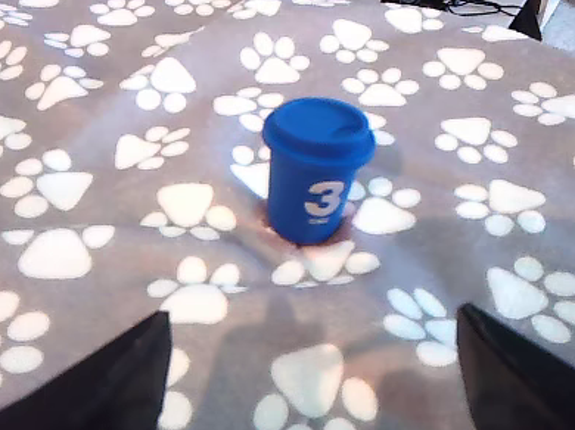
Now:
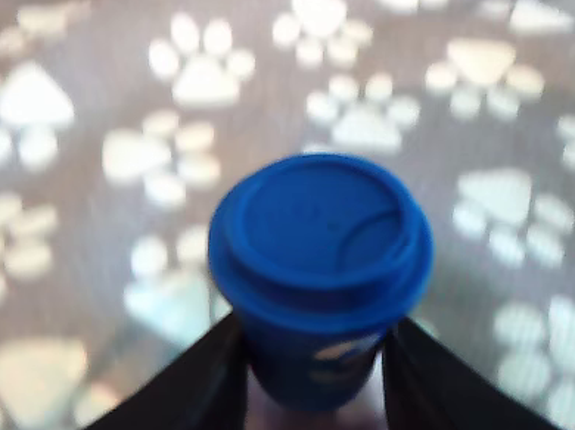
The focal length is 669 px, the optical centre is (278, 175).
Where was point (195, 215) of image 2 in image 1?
hidden
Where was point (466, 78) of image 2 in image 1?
[450, 70]
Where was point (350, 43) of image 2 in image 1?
[372, 51]
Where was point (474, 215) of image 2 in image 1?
[449, 141]
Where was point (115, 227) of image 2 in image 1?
[225, 141]
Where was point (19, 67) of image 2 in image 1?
[163, 60]
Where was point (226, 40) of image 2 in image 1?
[290, 49]
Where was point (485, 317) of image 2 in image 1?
[450, 187]
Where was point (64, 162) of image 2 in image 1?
[192, 110]
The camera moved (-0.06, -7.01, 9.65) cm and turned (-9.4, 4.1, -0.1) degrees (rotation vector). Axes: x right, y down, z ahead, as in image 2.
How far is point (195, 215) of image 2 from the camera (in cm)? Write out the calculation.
Match in image 1: hidden, so can't triangulate
Depth by eye ≈ 16.9 cm
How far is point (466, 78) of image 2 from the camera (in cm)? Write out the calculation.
Match in image 1: (450, 70)
Lens distortion: small
Corrected for the turn = (450, 70) rotated by (9.4, -4.1, 0.1) degrees = (406, -44)
Parallax in y = -44 - 78 = -122 px
Pixels from centre = -44 - 175 = -219 px
Depth = (focal length · move down - pixels from centre · move ahead) / parallax = (669 · (-7.01) - (-219) · 9.65) / (-122) = (-4689.69 - (-2113.35)) / (-122) = -2576.34 / (-122) = 21.1 cm
